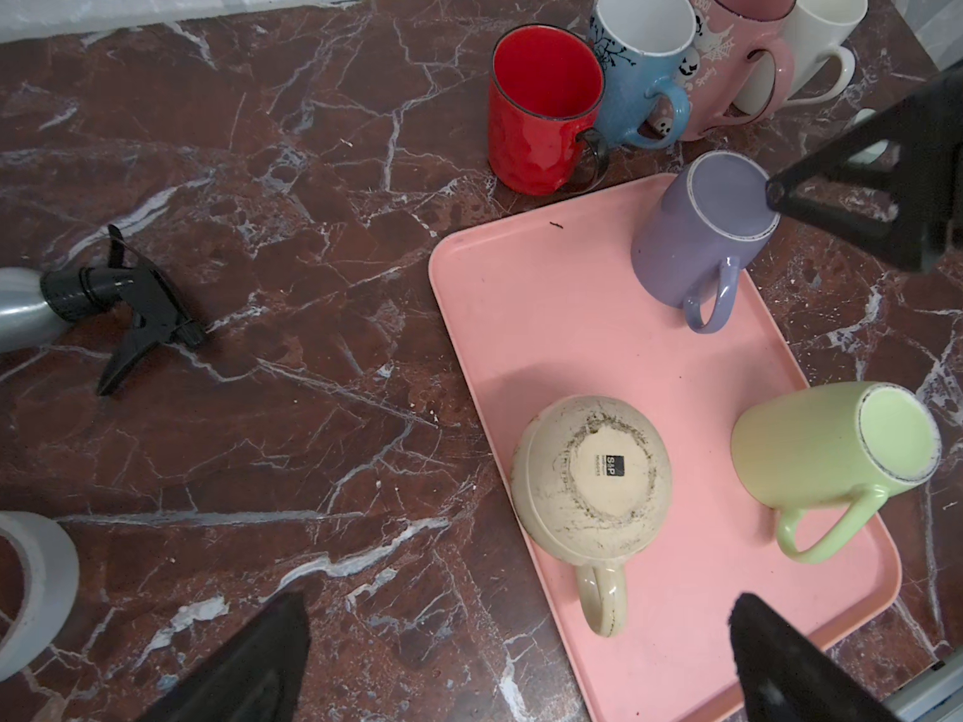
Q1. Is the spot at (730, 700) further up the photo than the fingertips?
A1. no

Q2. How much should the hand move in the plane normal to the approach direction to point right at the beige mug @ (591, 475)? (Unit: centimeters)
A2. right by 4.0, then down by 6.3

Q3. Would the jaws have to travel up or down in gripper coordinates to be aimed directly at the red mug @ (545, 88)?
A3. up

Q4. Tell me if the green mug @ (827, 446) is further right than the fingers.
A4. yes

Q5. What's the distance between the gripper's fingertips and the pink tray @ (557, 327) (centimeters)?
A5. 27.8

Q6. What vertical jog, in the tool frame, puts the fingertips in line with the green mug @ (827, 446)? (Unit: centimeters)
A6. down by 6.8

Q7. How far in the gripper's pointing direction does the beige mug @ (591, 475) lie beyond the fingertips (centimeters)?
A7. 12.7

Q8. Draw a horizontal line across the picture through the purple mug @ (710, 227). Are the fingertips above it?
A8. no

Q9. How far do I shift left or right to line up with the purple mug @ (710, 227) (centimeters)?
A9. right by 13.4

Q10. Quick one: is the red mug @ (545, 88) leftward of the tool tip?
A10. no

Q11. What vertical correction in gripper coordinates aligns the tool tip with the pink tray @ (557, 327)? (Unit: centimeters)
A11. down by 3.7

